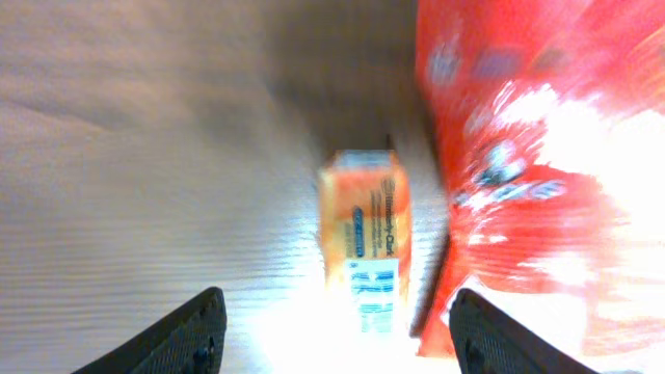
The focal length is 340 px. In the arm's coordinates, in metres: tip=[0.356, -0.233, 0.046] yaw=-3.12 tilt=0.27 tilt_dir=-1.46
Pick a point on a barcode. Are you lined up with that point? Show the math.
Barcode: at (372, 274)
Spot straight below the gripper: (332, 301)
Error right in the picture ≈ 0.011 m
Error up in the picture ≈ 0.010 m
Picture right, in the arm's axes = (cos(yaw), sin(yaw)) = (cos(-3.12), sin(-3.12)) = (-1.000, -0.022)
Picture up, in the arm's axes = (-sin(yaw), cos(yaw)) = (0.022, -1.000)
Move = error right · picture right + error up · picture up = 0.011 · (-1.000, -0.022) + 0.010 · (0.022, -1.000) = (-0.011, -0.010) m
New position = tip + move = (0.356, -0.233) + (-0.011, -0.010) = (0.345, -0.243) m
Length of the move = √((-0.011)² + (-0.010)²) = 0.015 m
Lined up (within 0.02 m)? 0.015 < 0.02, so yes
